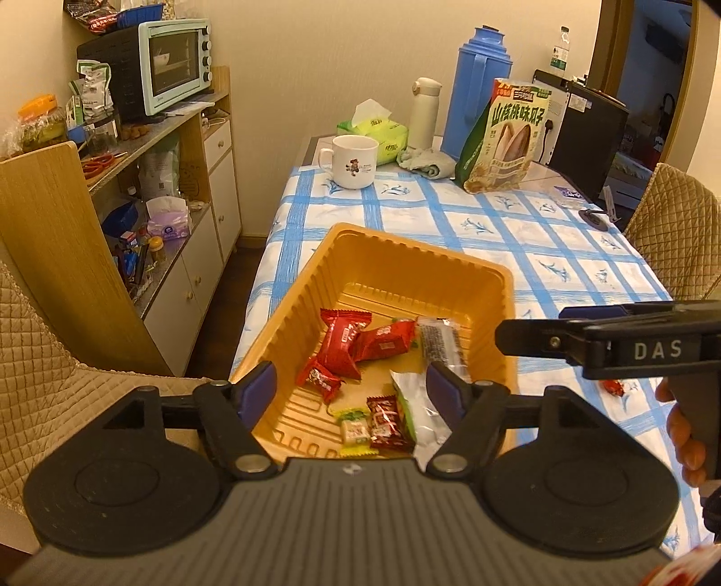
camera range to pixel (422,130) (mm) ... 762
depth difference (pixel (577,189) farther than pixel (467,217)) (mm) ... 219
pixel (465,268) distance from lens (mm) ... 361
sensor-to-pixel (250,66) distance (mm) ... 1053
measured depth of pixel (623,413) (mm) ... 280
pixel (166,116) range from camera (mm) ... 800
